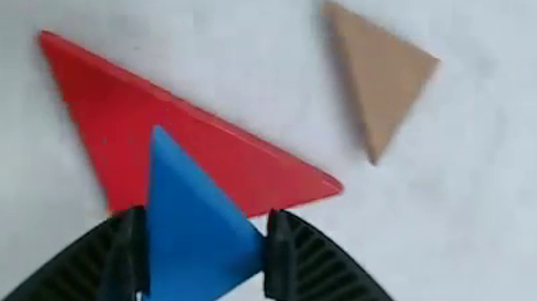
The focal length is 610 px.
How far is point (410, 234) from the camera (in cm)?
18.2
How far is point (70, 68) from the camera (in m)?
0.164
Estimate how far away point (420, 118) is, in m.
0.170
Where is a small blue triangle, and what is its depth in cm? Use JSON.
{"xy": [181, 251], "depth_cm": 12.5}
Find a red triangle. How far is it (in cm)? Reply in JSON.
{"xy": [114, 124], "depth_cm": 16.8}
